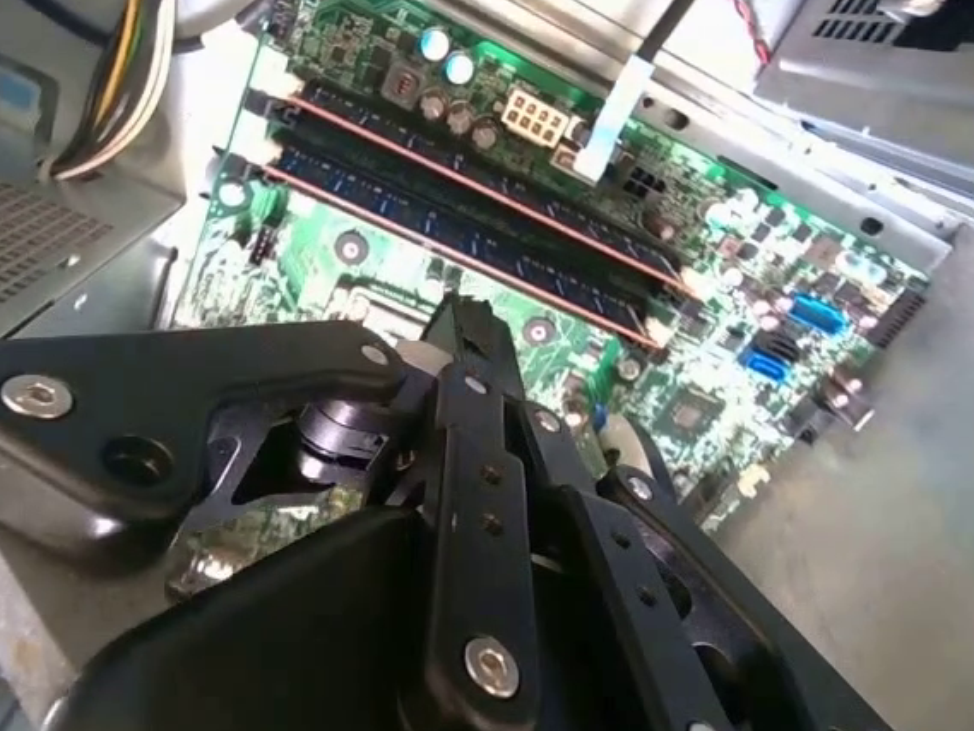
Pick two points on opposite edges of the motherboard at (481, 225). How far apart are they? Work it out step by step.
Actual size ≈ 24.3 cm
Edge pixels: (233, 133), (863, 369)
Size in pixels = sqrt((863 - 233)^2 + (369 - 133)^2) = 673 px
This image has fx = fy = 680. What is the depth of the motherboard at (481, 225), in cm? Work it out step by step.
Distance from the camera = focal length * actual size / size in pixels = 680 * 24.3 / 673 = 24.6 cm
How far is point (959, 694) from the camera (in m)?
0.19
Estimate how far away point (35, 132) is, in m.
0.23
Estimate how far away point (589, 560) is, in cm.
8.6
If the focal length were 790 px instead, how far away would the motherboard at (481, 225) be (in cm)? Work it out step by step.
Distance from the camera = focal length * actual size / size in pixels = 790 * 24.3 / 673 = 28.5 cm
